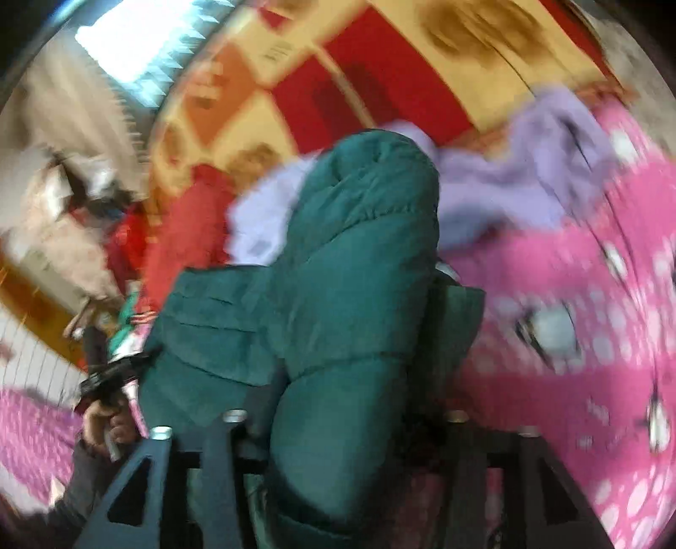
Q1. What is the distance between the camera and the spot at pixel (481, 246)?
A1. 222 mm.

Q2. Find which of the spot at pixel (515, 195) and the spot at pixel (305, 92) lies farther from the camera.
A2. The spot at pixel (305, 92) is the farther one.

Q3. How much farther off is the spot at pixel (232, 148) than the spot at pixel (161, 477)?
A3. 425 mm behind.

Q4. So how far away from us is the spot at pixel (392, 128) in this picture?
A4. About 303 mm.

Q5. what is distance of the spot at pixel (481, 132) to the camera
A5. Close to 246 mm.

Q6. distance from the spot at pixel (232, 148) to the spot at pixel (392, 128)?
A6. Around 367 mm, point to point.

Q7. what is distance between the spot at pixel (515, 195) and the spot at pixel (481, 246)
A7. They're about 87 mm apart.

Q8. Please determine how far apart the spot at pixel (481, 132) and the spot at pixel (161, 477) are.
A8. Looks like 402 mm.

